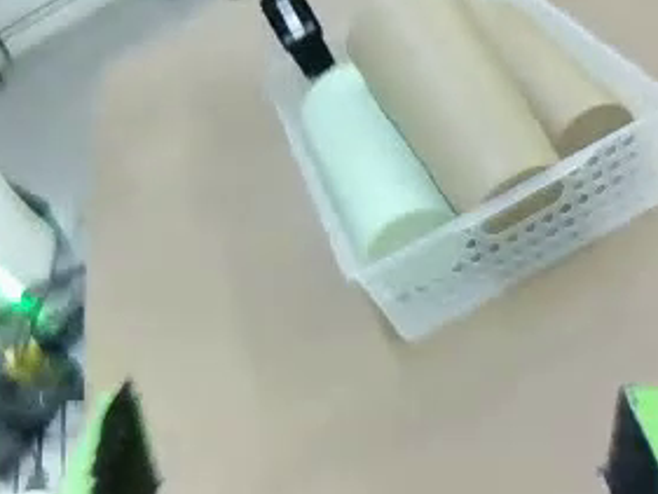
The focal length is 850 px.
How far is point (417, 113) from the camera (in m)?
0.49
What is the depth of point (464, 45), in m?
0.51
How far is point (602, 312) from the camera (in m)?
0.46
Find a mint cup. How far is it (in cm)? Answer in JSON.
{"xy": [373, 160], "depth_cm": 52.1}
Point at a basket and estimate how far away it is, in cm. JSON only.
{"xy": [521, 251], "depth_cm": 48.7}
